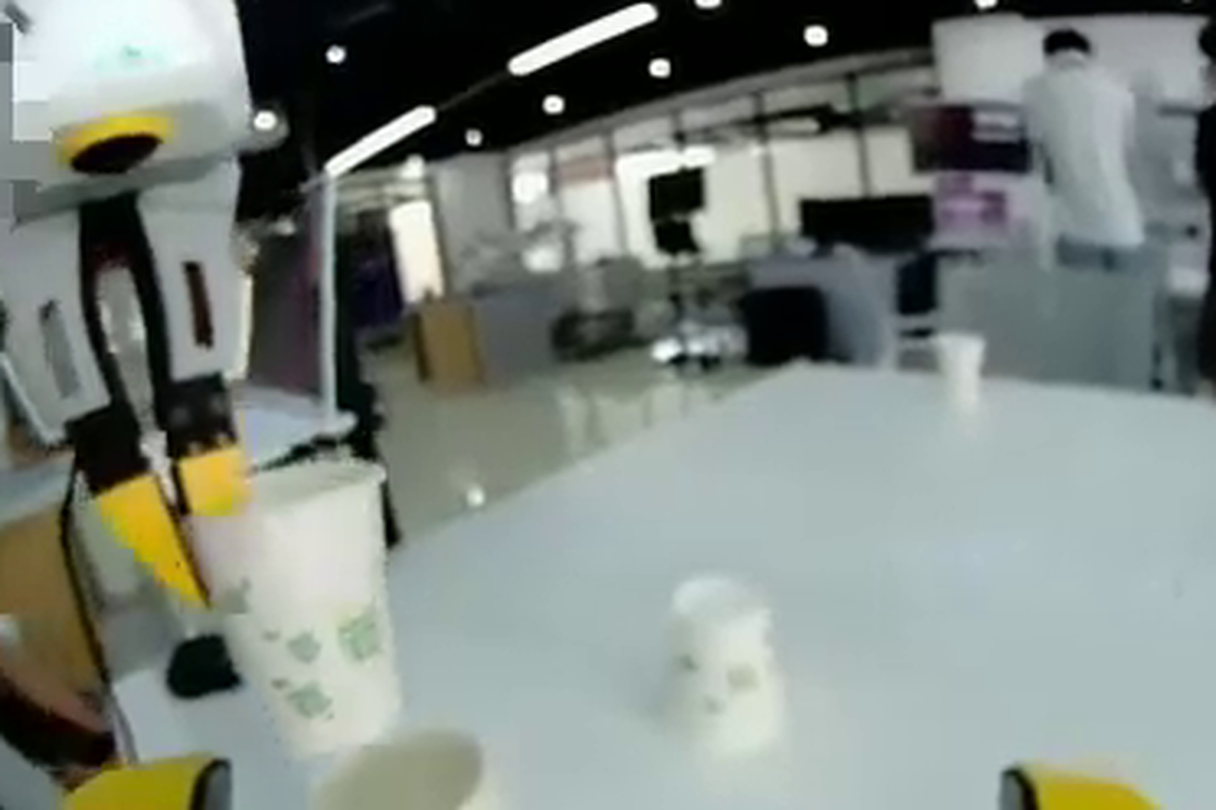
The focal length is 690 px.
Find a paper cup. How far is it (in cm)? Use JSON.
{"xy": [727, 684], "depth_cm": 36.1}
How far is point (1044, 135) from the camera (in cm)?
181.5
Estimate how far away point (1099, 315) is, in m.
1.030
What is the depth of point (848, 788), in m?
0.321
